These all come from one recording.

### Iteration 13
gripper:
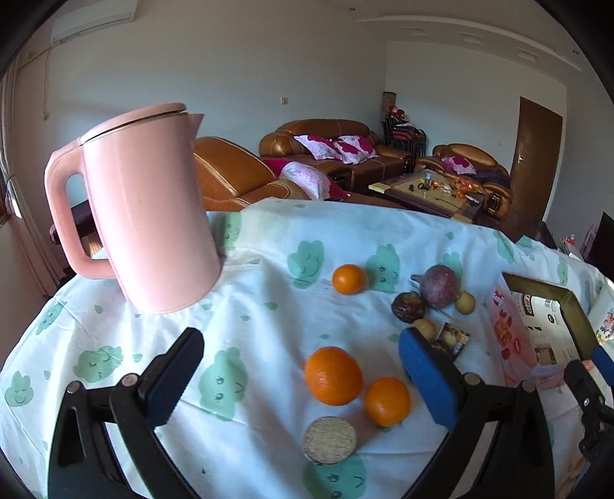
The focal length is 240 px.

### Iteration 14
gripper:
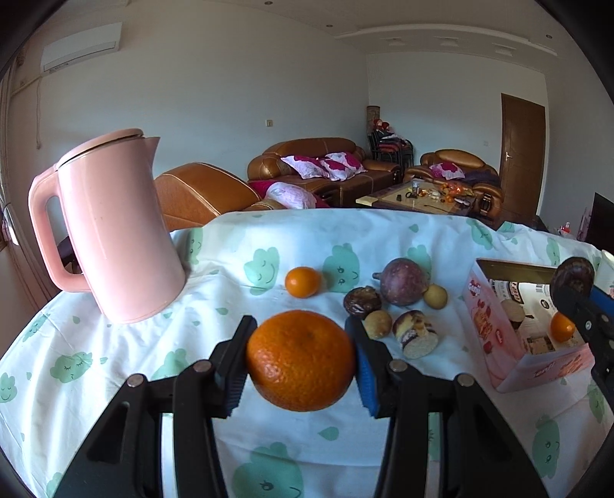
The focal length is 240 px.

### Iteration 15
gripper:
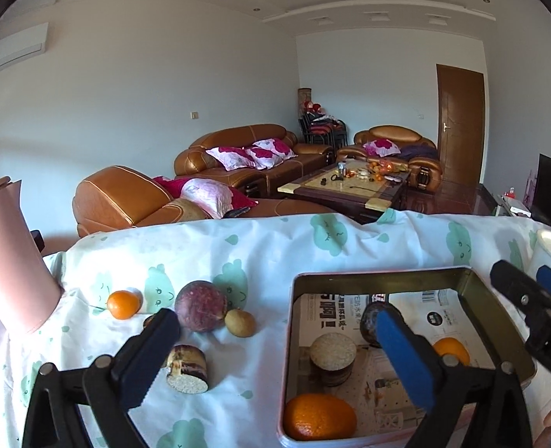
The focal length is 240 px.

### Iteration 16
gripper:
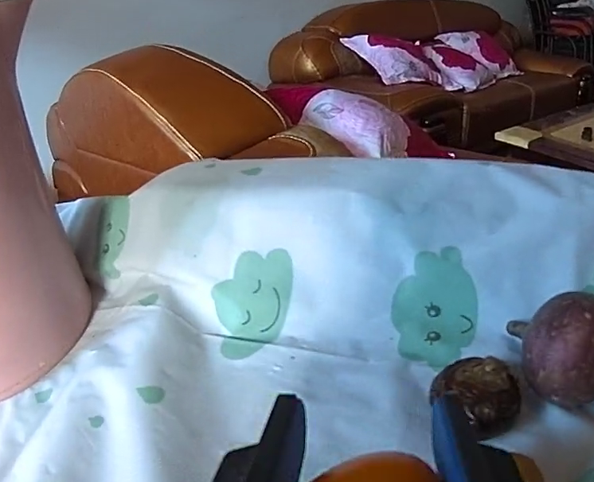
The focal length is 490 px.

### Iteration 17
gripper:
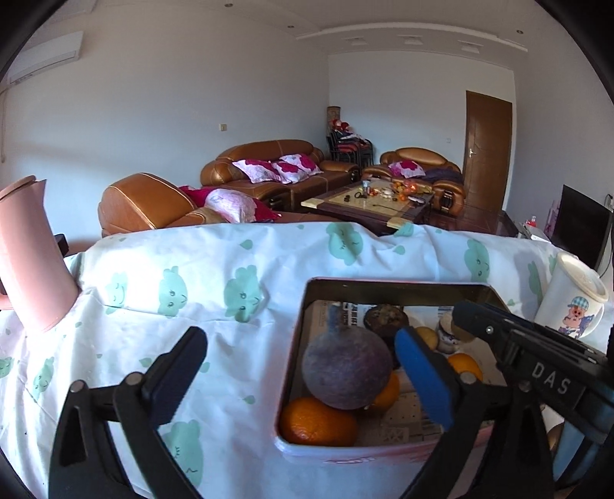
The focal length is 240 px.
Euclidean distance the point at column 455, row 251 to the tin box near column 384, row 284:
11.6 cm
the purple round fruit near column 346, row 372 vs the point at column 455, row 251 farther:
the point at column 455, row 251
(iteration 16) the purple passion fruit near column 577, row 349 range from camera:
16.5 cm
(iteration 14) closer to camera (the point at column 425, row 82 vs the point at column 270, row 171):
the point at column 270, row 171
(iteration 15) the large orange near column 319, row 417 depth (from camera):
9.5 cm
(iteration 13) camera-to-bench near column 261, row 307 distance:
23.4 cm
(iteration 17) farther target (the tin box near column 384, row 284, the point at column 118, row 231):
the point at column 118, row 231
